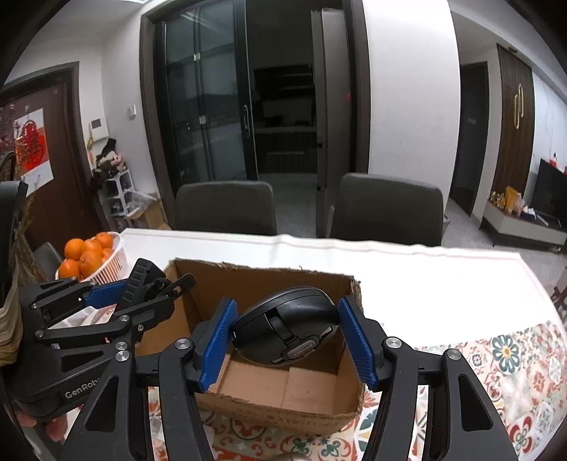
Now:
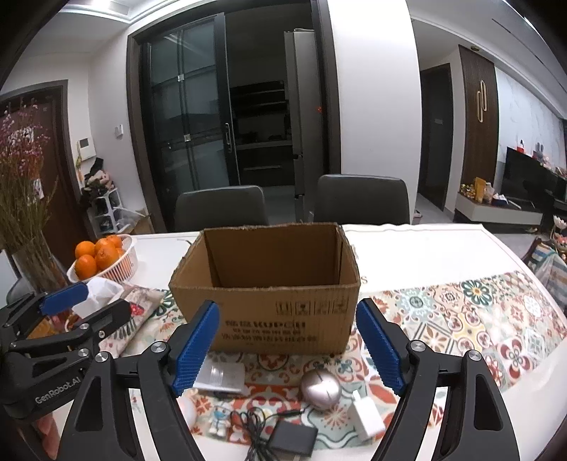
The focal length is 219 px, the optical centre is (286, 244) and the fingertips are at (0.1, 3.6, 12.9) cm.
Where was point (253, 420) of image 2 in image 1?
out of view
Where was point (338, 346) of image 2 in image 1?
[326, 431]
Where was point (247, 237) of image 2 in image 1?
[228, 277]
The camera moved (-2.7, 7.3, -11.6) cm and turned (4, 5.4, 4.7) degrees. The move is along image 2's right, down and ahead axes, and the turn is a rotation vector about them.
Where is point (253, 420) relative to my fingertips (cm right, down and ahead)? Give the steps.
Match in image 1: out of view, so can't triangulate
Depth ~ 20.1 cm
Right of the camera ~ -4.0 cm
Down from the camera ~ 21.5 cm
Offset = (right, down, depth) - fingertips = (-4.0, 21.5, 20.1) - (0.1, 3.6, 12.9) = (-4.1, 17.9, 7.2) cm
Between the fingers? no
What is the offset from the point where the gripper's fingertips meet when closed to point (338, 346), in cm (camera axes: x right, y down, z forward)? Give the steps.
Match in image 1: (326, 431)
Lens distortion: too large to triangulate
Depth ~ 28.1 cm
Right of the camera ~ 7.3 cm
Down from the camera ~ 14.4 cm
Offset = (right, down, depth) - fingertips = (7.3, 14.4, 28.1) - (0.1, 3.6, 12.9) = (7.2, 10.8, 15.2) cm
Between the fingers? no
